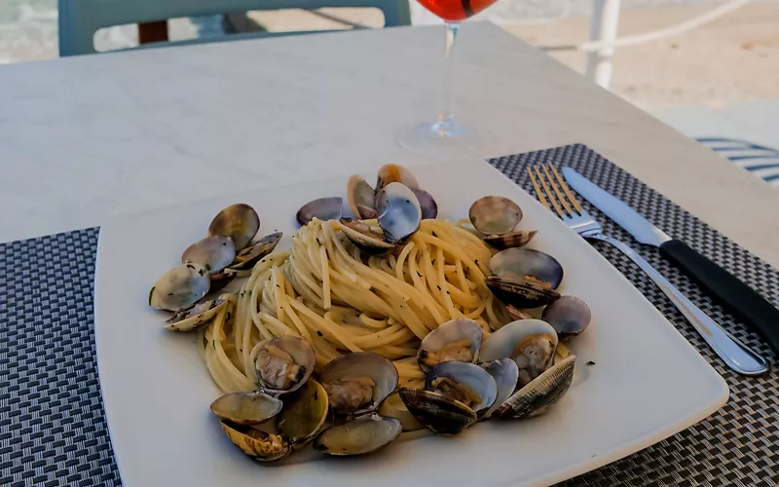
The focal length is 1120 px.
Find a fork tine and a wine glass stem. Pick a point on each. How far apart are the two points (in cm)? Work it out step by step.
Fork tine: pixel (555, 188), depth ~ 66.8 cm
Wine glass stem: pixel (447, 82), depth ~ 73.2 cm
Offset in the image plane ~ 9.5 cm
Depth offset = 73.2 - 66.8 = 6.4 cm
Straight-line distance = sqrt(offset in the image plane**2 + depth offset**2) = sqrt(9.5**2 + 6.4**2) = 11.5 cm
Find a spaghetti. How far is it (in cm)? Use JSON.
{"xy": [352, 298], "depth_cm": 55.0}
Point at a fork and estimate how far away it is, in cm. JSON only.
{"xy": [686, 307], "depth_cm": 56.8}
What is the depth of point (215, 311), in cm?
52.5
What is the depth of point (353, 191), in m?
0.599
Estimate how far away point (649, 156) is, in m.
0.731
